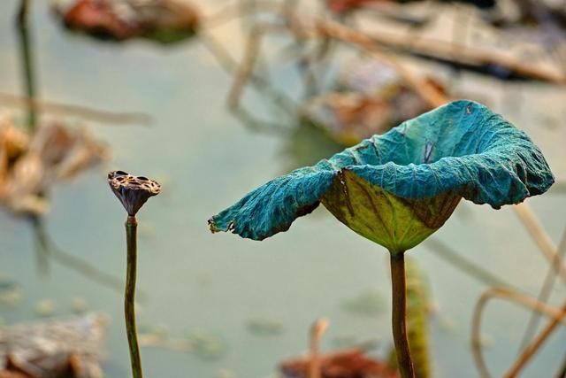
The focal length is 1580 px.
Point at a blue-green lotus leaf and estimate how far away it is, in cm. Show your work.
Location: (402, 180)
Endpoints: (209, 222), (538, 148)
Size in the image = sqrt((538 - 209)**2 + (222 - 148)**2) = 337 px
Physical size ~ 43.0 cm
Distance from the camera = focal length * physical size / size in the image = 1580 * 43.0 / 337 = 201.6 cm
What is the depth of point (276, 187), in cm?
201.2
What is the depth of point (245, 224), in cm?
200.8
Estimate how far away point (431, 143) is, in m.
2.153
